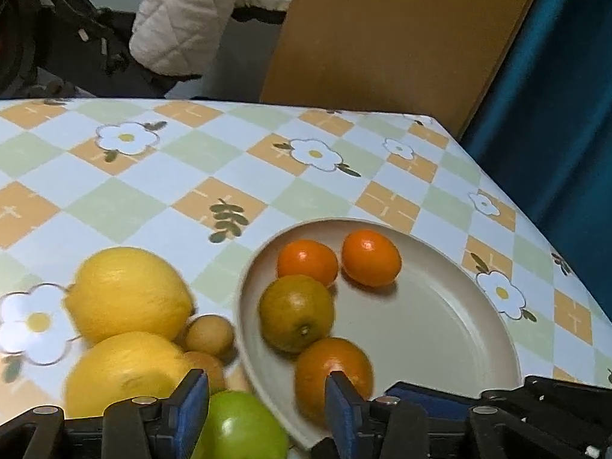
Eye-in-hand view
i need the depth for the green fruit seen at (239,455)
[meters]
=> About 0.180 meters
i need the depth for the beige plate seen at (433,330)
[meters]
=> About 0.300 meters
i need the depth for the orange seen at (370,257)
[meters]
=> About 0.295 meters
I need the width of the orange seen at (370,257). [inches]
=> About 1.7 inches
